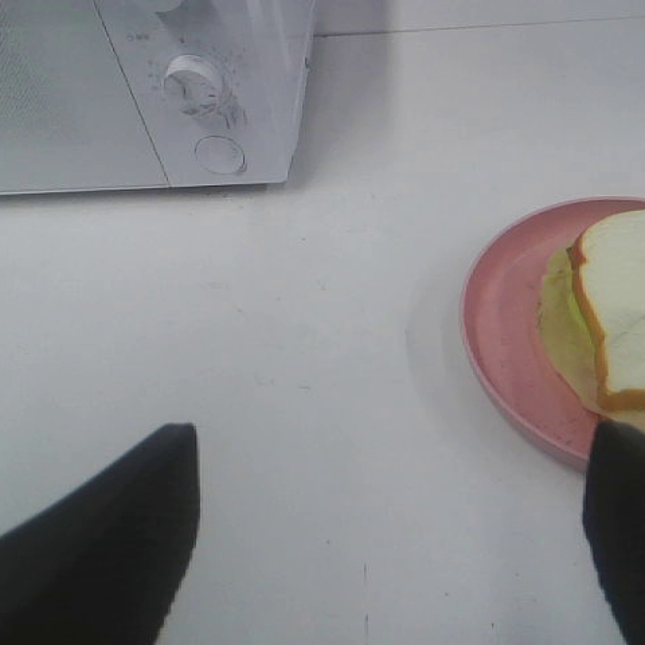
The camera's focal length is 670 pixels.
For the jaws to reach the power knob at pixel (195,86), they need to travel 0.120m to the left, 0.044m up and 0.357m forward.
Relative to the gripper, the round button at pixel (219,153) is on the left.
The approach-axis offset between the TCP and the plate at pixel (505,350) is 0.278m.
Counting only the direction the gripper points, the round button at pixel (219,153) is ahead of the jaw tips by 0.404m.
